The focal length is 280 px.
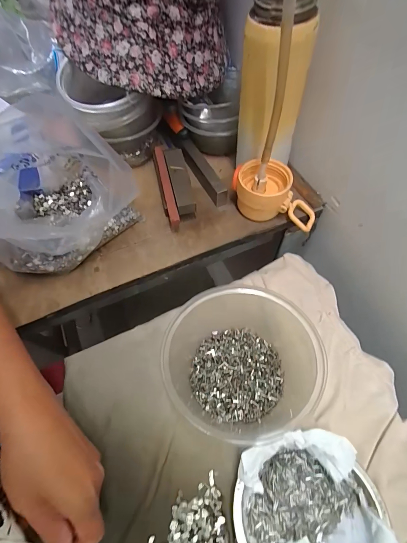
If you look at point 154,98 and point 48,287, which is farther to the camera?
point 154,98

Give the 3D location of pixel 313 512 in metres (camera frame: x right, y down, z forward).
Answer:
(0.098, 0.217, 0.229)

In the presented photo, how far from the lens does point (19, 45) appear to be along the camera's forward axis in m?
0.40

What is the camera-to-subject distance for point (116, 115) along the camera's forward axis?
377mm

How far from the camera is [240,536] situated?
20.6cm

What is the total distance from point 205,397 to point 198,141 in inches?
14.01

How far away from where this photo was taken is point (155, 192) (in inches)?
17.56

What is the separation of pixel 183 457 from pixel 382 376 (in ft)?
0.76

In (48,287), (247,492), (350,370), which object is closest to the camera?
(247,492)

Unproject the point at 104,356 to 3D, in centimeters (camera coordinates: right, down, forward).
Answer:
(-11.6, 10.4, 31.7)

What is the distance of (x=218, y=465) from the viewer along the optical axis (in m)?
0.24

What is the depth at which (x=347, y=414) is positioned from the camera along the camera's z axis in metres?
0.28

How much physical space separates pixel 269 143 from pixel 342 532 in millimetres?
379

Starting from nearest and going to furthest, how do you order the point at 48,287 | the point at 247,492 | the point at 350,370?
the point at 247,492, the point at 350,370, the point at 48,287

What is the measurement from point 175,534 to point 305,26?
17.99 inches

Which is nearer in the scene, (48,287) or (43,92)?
(48,287)

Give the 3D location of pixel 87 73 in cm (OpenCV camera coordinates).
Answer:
(-14.4, -23.4, 37.9)

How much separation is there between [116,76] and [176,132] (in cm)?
11.1

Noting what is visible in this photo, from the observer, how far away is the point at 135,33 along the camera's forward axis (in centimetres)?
35.1

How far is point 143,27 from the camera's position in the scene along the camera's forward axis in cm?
34.9

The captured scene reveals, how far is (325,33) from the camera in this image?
1.032ft

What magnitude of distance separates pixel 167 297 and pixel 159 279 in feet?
0.11
